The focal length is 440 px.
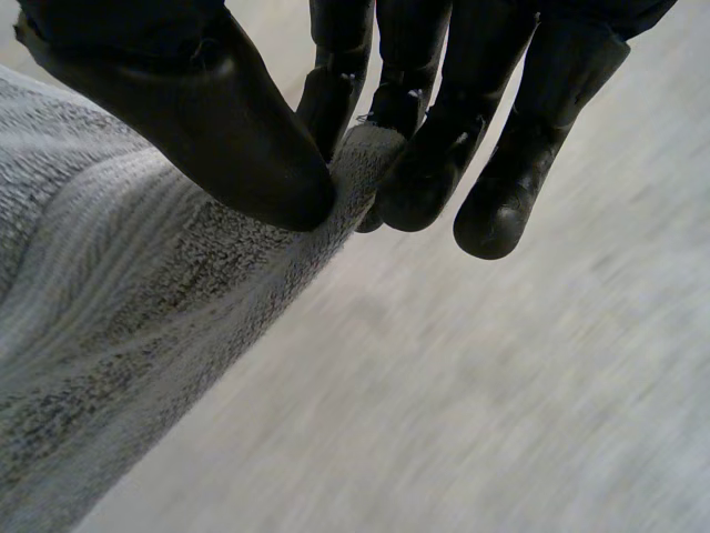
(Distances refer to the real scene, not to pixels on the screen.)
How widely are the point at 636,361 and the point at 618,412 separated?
0.222ft

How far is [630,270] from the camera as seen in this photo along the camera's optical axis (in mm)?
568

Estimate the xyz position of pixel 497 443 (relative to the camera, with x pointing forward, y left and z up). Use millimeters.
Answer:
(520, -175, -216)

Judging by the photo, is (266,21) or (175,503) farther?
(266,21)

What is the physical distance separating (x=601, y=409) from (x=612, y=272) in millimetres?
174

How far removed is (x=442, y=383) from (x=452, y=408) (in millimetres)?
31

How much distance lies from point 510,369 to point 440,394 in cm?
9.3

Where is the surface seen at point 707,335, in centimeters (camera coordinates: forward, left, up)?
(54.9, -45.2, -9.3)

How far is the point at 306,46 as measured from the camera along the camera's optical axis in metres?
0.648

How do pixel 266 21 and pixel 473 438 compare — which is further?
pixel 266 21

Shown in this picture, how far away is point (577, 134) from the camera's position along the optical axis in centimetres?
61.4

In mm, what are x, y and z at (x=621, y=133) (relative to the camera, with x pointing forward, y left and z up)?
(612, -382, 182)

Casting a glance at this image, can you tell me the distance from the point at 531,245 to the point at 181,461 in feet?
1.662

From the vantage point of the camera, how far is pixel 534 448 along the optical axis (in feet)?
1.703

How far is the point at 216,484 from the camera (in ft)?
1.629

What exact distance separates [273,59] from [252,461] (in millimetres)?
550

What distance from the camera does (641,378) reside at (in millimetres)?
537

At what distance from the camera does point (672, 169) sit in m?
0.601

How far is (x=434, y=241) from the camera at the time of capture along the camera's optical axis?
0.573m

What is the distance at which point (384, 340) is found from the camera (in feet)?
1.788
